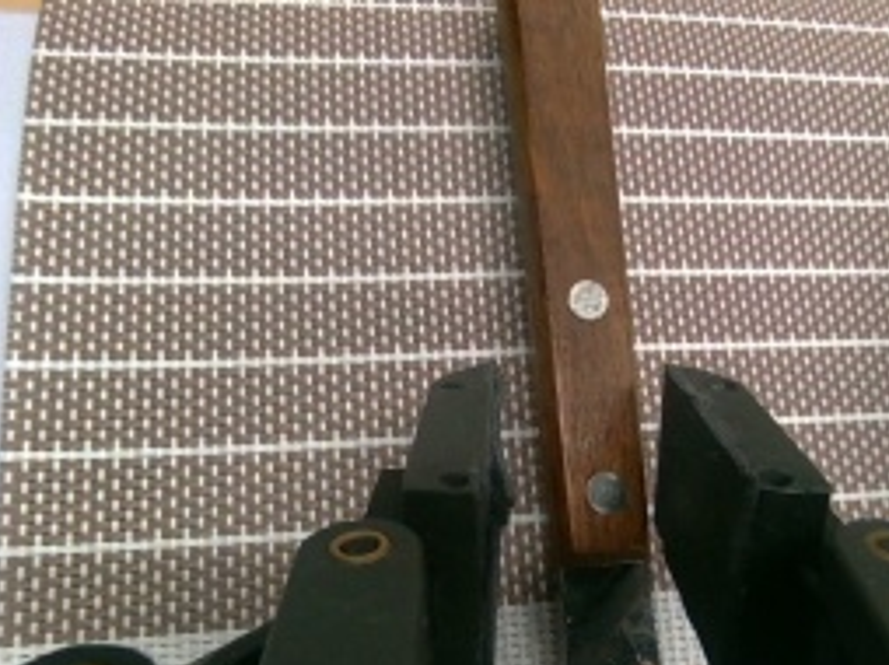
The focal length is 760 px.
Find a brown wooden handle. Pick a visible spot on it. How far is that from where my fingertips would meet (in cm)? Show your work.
Where the fingertips would meet: at (572, 433), depth ≈ 11.2 cm
Brown wooden handle: at (572, 390), depth ≈ 9.8 cm
Forward = object depth - fingertip depth = 9.8 - 11.2 = -1.4 cm
Right of the fingertips ≈ -0.1 cm
Down from the fingertips ≈ -0.6 cm
Total distance = sqrt(forward^2 + right^2 + down^2) = sqrt((-1.4)^2 + (-0.1)^2 + (-0.6)^2) = 1.5 cm
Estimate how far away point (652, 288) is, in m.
0.125
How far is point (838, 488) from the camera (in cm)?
12.1
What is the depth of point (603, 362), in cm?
10.1
